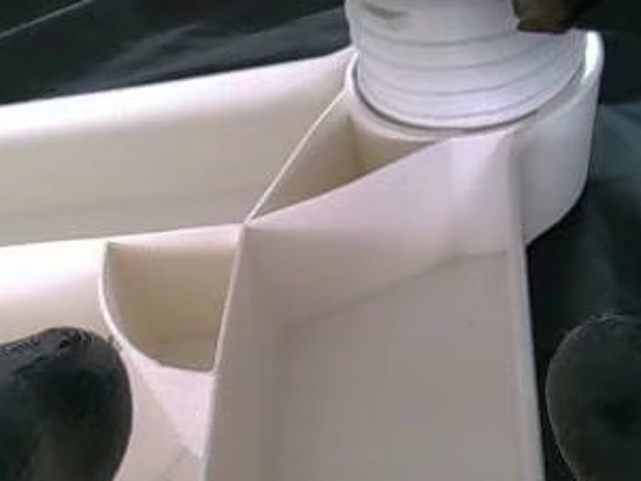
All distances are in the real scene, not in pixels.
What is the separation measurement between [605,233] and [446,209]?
0.06m

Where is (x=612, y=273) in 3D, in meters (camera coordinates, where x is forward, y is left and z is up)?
(0.215, -0.071, -0.008)

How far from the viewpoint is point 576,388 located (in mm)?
98

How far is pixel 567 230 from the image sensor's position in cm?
22.7

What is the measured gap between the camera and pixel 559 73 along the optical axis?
193 millimetres

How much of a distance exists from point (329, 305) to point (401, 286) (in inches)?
0.66

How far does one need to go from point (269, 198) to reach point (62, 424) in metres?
0.12

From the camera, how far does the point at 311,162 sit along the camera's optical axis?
0.672 feet

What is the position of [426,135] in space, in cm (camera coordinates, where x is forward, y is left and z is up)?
(19.6, -2.3, 2.3)

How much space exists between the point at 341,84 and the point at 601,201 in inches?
2.92

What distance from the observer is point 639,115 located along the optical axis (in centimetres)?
25.1

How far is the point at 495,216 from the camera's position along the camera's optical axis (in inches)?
7.52

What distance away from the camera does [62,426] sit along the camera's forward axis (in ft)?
0.26

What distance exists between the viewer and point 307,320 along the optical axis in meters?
0.19

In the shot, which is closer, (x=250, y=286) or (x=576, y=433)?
(x=576, y=433)

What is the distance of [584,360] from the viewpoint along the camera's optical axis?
96 millimetres

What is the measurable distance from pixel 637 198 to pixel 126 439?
170 mm

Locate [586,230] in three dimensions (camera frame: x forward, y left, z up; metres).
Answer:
(0.226, -0.068, 0.002)

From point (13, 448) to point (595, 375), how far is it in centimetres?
6.0
